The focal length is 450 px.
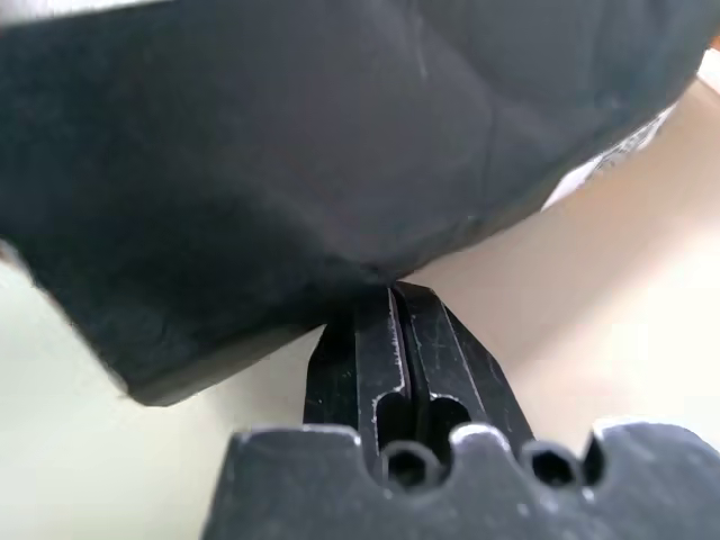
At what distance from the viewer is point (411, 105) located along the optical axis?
7.7 centimetres

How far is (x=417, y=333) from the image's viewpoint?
0.234ft

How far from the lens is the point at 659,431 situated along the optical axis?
54mm

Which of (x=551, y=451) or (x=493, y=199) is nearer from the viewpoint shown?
(x=551, y=451)

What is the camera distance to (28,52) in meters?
0.07

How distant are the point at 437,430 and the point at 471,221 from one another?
40mm

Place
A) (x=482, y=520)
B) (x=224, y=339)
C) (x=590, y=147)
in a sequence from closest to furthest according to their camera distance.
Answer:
1. (x=482, y=520)
2. (x=224, y=339)
3. (x=590, y=147)

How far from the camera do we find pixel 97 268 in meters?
0.06

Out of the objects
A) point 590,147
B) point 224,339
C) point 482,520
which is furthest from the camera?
point 590,147

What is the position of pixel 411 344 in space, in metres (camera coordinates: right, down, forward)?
(0.009, 0.012, 0.071)

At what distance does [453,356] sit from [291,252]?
1.19 inches

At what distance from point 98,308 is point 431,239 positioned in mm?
55

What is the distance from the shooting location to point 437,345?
7.0cm

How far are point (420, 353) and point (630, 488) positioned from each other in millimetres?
31

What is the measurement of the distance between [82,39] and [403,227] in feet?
0.20

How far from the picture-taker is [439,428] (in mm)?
65

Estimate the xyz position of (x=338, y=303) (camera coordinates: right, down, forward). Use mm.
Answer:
(-3, 6, 77)

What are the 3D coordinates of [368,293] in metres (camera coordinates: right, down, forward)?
(0.003, 0.004, 0.077)

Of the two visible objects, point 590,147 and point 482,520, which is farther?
point 590,147

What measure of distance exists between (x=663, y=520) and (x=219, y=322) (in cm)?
6.0

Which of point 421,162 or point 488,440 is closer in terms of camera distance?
point 488,440

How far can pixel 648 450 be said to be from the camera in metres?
0.05

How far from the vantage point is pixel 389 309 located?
74mm
